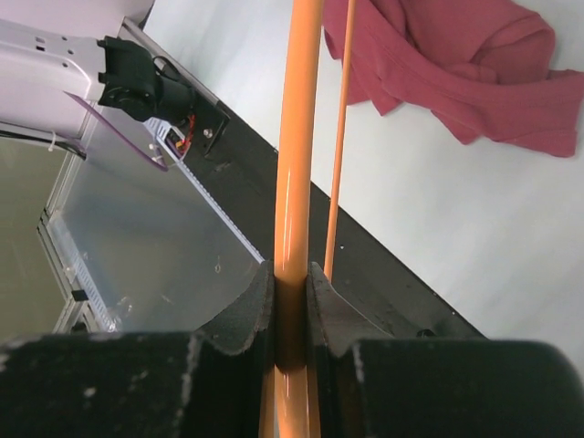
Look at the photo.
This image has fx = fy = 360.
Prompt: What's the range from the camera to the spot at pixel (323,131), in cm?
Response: Roughly 43.1 cm from the viewpoint.

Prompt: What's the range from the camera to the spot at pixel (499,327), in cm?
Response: Roughly 31.5 cm from the viewpoint.

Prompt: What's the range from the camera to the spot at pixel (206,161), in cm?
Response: Roughly 54.5 cm from the viewpoint.

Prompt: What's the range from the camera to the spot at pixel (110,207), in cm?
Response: Roughly 71.2 cm from the viewpoint.

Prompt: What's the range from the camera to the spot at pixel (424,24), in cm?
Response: Roughly 33.1 cm from the viewpoint.

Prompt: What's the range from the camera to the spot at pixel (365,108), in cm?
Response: Roughly 40.0 cm from the viewpoint.

